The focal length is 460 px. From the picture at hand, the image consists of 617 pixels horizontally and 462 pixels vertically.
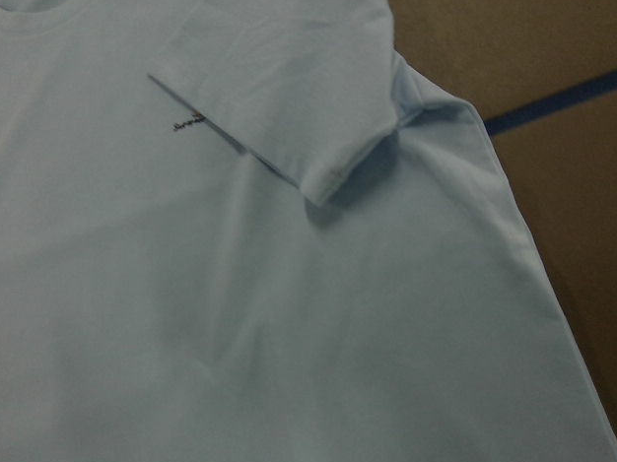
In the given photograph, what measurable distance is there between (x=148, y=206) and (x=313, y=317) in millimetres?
132

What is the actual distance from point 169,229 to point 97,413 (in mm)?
118

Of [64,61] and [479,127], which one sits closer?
[479,127]

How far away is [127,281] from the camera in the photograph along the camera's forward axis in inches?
11.25

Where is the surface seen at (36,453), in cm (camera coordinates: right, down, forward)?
(-16.7, 13.7, 28.0)

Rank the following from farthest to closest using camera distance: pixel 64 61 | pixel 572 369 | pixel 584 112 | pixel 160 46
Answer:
1. pixel 64 61
2. pixel 160 46
3. pixel 584 112
4. pixel 572 369

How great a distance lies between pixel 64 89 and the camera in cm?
33.7

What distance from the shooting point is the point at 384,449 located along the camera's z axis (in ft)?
0.729

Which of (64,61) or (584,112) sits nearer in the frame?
(584,112)

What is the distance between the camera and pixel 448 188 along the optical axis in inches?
9.29

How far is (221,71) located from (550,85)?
19.3cm

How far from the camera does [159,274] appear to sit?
280 mm

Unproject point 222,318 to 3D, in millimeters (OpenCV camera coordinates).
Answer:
(-49, 50, 261)

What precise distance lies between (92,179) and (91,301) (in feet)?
0.273

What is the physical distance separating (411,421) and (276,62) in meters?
0.218

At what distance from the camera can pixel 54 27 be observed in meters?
0.355

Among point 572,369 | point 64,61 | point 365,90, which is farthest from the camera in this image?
point 64,61

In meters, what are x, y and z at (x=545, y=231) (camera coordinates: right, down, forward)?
(0.115, 0.000, 0.220)

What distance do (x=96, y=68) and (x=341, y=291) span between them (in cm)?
24.5

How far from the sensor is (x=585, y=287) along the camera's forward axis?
0.210 metres

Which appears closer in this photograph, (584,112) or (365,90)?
(584,112)

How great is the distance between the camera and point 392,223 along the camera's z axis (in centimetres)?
24.3

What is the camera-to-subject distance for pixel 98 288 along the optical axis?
0.292 meters
